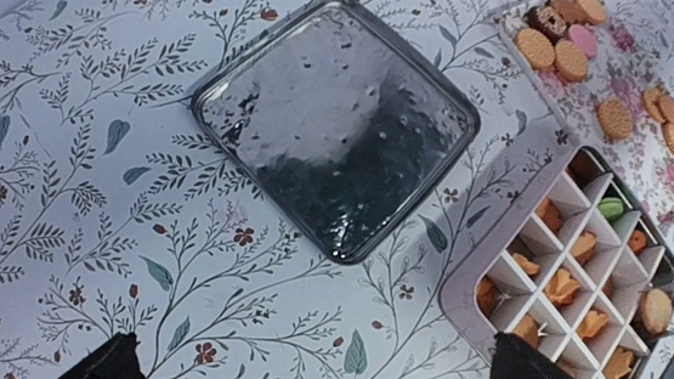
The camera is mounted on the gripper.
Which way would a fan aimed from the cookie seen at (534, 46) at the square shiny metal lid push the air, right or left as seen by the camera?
left
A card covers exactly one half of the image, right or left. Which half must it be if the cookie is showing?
left
